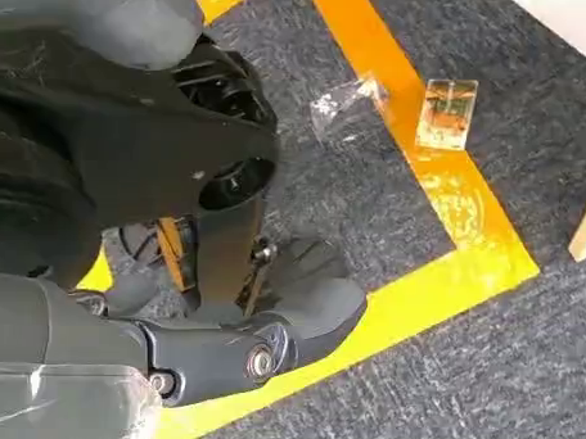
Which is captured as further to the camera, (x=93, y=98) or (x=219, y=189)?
(x=219, y=189)

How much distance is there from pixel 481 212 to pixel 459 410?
213 millimetres

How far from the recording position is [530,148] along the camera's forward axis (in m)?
0.656

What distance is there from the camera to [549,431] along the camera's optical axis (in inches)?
22.85

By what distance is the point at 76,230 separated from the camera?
184 mm

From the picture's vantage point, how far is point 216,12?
0.818 meters

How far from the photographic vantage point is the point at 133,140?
22.9 centimetres

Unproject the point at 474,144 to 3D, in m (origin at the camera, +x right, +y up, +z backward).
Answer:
(0.205, 0.087, -0.673)

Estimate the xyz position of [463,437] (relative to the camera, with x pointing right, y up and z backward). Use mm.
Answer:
(169, -220, -596)

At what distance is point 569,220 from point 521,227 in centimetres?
4.7

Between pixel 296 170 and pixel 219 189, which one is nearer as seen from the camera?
pixel 219 189

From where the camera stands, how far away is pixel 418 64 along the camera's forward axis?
2.356 feet

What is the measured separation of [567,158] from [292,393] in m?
0.397

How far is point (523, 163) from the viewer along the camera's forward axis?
653 millimetres

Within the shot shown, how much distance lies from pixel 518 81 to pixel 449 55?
86 millimetres

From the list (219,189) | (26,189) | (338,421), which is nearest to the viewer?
(26,189)

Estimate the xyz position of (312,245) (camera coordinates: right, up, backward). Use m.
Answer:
(0.021, -0.031, -0.681)

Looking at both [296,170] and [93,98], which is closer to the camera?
[93,98]

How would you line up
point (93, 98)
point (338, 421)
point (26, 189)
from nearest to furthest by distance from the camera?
point (26, 189) → point (93, 98) → point (338, 421)

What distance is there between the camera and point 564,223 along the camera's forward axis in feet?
2.056

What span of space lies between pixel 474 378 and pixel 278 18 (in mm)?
527

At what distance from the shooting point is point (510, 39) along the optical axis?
0.697 metres

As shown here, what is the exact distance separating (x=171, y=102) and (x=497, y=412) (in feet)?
1.650
